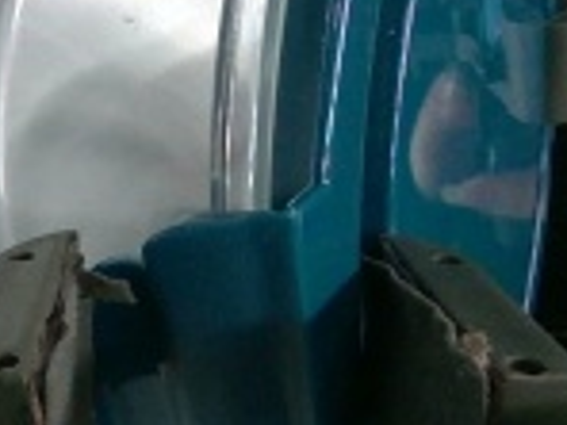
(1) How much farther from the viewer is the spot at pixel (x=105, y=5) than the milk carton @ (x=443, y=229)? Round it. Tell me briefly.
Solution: I don't see a milk carton.
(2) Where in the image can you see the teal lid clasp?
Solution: (x=239, y=377)
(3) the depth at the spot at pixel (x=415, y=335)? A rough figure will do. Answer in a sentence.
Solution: The image puts the spot at pixel (x=415, y=335) at a depth of 90 mm.
